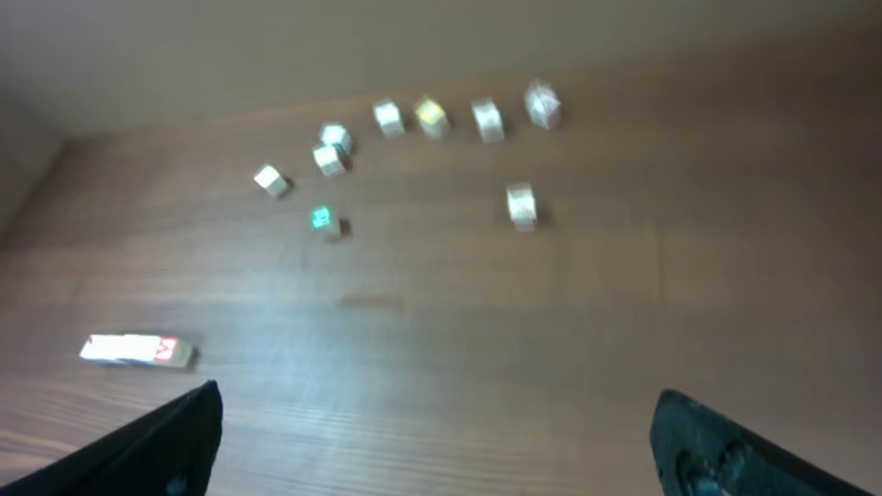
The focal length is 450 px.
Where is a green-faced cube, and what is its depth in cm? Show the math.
Position in the image: (325, 222)
Endpoints: (326, 205), (326, 240)
Span in the image = 240 - 205 = 35 px
Physical span ≈ 4.8 cm
Distance from the camera = focal length × physical span / span in the image = 450 × 4.8 / 35 = 61.7 cm
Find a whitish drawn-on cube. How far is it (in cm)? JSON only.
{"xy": [273, 183], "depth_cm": 66.5}
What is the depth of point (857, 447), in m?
0.365
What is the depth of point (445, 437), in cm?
44.9
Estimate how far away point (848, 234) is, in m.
0.449
